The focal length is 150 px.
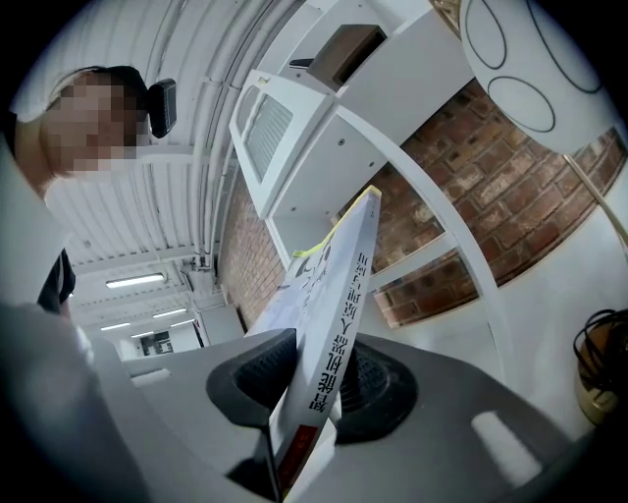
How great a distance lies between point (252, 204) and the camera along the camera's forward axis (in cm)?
115.6

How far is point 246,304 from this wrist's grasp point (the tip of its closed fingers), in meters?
1.873

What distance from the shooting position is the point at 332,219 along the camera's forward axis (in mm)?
596

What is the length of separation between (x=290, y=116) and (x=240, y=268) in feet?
5.459

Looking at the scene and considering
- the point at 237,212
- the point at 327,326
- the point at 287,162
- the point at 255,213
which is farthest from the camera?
the point at 237,212

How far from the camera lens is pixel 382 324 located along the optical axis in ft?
1.257

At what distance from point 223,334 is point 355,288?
2.282 meters

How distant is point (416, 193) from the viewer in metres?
0.362

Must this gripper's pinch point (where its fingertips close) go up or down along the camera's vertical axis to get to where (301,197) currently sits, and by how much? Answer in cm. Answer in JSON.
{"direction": "up", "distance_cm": 18.6}

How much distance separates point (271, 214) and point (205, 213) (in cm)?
185.4

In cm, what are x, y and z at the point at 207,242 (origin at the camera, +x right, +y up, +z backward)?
(-166.5, 18.9, -201.6)

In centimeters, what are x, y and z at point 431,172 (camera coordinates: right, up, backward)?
(33.0, 23.2, -32.4)

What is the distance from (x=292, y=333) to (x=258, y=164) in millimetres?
427

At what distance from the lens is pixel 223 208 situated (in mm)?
1792

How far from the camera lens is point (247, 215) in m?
1.261

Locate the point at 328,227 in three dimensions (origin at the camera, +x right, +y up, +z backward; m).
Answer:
(0.044, 0.086, -0.471)

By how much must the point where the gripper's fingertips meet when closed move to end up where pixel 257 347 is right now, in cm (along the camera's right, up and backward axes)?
(-2.5, 0.1, 3.4)

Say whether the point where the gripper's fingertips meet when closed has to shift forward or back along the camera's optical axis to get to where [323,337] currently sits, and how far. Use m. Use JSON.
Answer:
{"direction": "back", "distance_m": 0.024}

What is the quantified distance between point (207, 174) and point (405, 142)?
190.0 centimetres

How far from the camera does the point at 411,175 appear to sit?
0.433 ft

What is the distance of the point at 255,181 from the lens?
1.174ft

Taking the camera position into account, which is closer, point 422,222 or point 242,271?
point 422,222

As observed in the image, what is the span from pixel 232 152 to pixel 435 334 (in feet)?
6.133

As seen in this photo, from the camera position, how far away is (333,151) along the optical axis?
25.0 cm

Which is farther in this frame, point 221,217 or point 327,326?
point 221,217

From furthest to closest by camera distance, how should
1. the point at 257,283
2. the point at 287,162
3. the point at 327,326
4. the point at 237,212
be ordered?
the point at 237,212, the point at 257,283, the point at 287,162, the point at 327,326
